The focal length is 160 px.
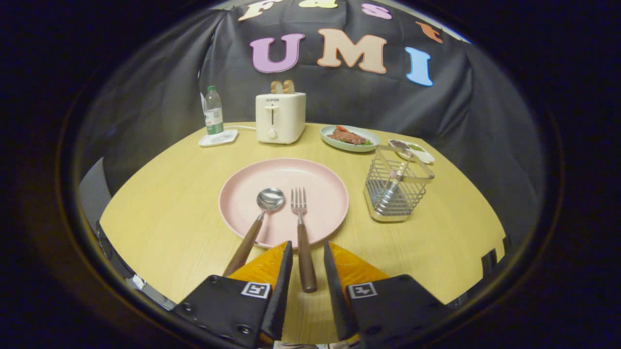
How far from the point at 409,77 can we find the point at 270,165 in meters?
0.873

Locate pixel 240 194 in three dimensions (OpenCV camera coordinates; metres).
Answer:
(-0.128, 0.026, 0.259)

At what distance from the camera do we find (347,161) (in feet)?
1.330

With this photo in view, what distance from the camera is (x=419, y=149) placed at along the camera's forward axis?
0.523 m

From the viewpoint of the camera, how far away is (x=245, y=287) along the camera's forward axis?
0.061m

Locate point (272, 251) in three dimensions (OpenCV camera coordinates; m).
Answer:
(-0.036, 0.070, 0.121)

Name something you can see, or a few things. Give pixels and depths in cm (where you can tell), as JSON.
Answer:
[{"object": "pink plate", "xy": [320, 184], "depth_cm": 29.9}, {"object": "spoon", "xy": [257, 220], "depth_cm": 18.5}, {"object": "cream toaster", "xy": [280, 118], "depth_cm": 39.5}, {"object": "fork", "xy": [302, 232], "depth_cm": 17.6}, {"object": "wire cutlery holder", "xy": [395, 186]}, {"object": "small white dish", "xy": [417, 150], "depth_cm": 50.4}]

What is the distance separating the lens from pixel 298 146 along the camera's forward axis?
0.460 meters

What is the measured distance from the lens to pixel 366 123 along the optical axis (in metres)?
0.777

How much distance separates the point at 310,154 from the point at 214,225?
1.008ft

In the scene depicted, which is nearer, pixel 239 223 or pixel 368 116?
pixel 239 223

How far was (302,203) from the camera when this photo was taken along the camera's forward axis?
0.831 feet

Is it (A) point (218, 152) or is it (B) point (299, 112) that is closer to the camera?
(A) point (218, 152)

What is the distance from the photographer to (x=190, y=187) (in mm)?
269

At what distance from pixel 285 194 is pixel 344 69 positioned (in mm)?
767

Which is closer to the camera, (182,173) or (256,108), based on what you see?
(182,173)

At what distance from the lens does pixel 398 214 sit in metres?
0.226

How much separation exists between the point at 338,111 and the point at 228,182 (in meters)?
0.713
